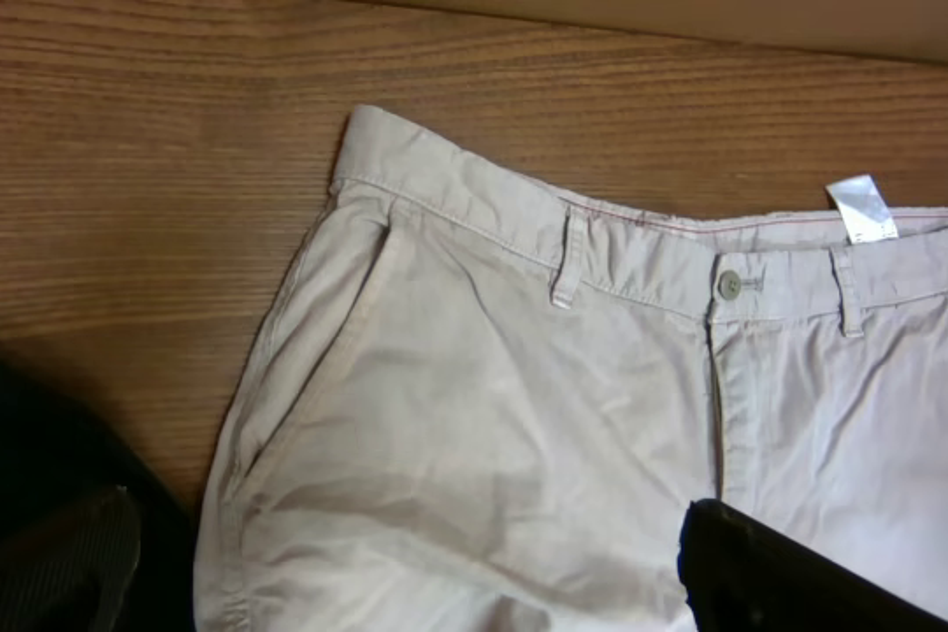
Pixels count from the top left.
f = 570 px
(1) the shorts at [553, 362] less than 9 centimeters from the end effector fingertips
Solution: No.
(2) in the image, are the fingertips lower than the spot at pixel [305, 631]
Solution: No.
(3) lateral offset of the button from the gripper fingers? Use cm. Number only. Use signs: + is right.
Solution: 18.9
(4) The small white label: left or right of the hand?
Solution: right
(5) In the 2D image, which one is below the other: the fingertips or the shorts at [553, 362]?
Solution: The fingertips.
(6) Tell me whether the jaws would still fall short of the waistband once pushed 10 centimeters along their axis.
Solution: Yes.
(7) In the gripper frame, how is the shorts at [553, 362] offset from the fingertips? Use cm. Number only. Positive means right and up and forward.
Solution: (7.7, -8.6, 19.8)
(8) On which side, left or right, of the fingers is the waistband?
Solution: right
